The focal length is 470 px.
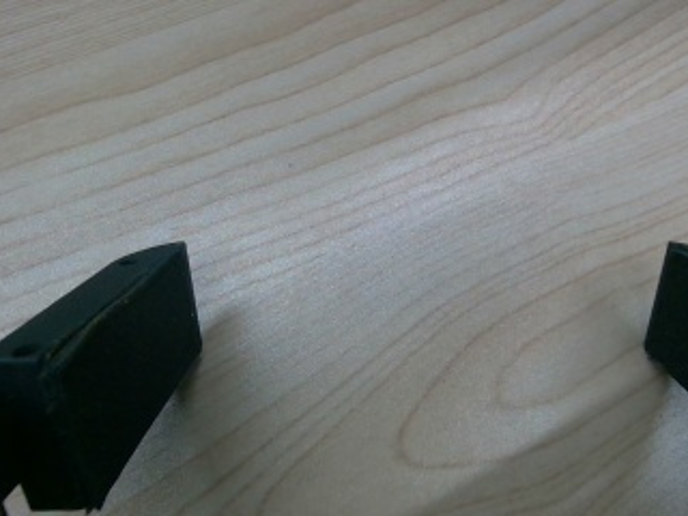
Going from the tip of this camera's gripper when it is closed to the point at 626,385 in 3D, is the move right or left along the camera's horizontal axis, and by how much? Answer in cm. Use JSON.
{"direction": "right", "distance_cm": 3.5}

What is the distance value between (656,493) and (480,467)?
0.03 meters

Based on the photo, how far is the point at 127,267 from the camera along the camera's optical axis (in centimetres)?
7.7

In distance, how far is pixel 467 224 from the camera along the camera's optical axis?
0.10 metres

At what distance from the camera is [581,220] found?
10.2cm

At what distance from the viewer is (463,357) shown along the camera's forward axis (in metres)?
0.09

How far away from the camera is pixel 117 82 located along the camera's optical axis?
0.411 ft

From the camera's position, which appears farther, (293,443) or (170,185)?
(170,185)

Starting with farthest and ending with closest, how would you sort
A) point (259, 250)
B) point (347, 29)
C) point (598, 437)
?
point (347, 29), point (259, 250), point (598, 437)

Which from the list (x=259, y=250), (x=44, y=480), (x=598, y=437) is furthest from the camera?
(x=259, y=250)

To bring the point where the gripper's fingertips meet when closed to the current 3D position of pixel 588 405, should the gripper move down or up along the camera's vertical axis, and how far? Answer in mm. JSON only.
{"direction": "down", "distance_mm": 22}

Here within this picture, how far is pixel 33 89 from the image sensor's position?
12.6 cm

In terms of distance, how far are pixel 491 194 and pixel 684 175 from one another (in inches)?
1.89

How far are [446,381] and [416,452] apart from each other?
14 mm

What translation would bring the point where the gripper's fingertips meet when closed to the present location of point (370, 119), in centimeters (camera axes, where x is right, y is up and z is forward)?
(-1.3, 4.1, 0.5)

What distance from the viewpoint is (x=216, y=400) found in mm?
91

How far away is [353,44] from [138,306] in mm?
92

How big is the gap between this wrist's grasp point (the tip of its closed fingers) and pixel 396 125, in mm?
40

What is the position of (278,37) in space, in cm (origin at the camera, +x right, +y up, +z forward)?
(-1.8, 6.0, 12.9)

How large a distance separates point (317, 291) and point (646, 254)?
7.3 centimetres

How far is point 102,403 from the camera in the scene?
2.52 inches

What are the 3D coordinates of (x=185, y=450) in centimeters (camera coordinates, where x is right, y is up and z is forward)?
(-2.9, -3.5, 8.7)

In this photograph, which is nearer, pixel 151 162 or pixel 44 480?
pixel 44 480

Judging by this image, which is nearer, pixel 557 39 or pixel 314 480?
pixel 314 480

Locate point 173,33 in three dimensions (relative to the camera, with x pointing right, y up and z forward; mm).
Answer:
(-47, 62, 132)

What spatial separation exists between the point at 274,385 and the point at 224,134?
0.205 ft

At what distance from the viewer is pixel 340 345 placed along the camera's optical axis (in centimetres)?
9.4
